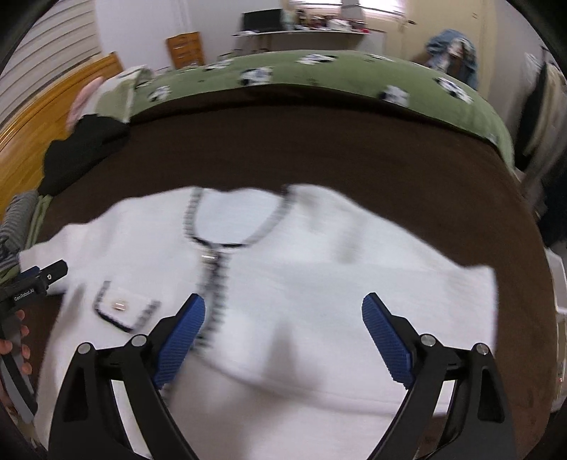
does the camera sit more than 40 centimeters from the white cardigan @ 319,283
no

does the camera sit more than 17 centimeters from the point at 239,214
yes

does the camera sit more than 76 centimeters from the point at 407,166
no

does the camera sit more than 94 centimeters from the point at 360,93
no

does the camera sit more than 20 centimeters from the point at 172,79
yes

